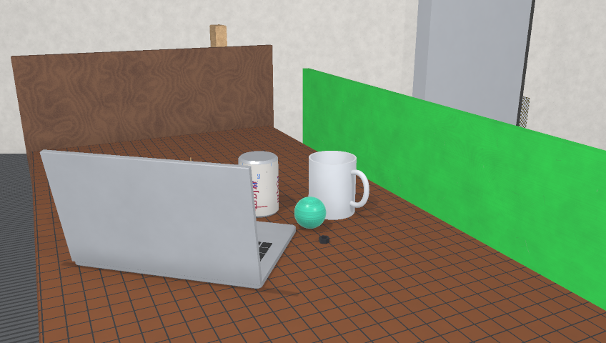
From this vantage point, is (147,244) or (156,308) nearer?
(156,308)

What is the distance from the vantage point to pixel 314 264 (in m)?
0.846

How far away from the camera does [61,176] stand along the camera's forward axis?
76.2 centimetres

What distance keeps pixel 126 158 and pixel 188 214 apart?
109 millimetres

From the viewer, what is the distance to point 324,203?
3.294 ft

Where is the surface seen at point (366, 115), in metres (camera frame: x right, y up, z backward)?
(0.167, 0.146, -1.423)

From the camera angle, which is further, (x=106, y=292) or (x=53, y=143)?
(x=53, y=143)

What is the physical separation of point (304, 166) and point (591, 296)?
66.5cm

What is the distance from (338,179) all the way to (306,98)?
78.9 centimetres

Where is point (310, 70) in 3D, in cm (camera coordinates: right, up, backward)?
(2.3, 31.2, -168.6)

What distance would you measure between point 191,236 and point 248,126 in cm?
95.1

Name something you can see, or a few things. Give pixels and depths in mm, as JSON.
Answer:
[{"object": "laptop", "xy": [164, 217], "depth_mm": 753}, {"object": "can", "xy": [263, 181], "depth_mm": 994}, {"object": "mug", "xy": [336, 182], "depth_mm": 988}, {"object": "ball", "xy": [310, 212], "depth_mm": 942}]

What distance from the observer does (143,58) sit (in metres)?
1.489

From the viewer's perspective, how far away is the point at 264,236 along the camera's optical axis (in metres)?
0.915

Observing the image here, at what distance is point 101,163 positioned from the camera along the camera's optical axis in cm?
73.4

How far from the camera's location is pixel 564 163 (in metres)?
0.897

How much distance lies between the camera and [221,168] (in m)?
0.692

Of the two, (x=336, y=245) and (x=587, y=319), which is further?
(x=336, y=245)
